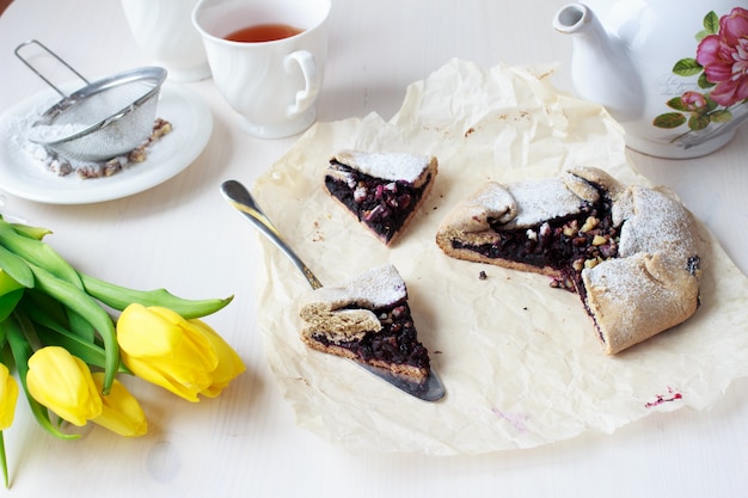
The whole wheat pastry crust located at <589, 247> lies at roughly 892 millimeters from the camera.
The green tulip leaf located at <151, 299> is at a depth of 789 millimeters.
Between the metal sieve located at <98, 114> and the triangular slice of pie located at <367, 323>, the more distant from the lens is the metal sieve.
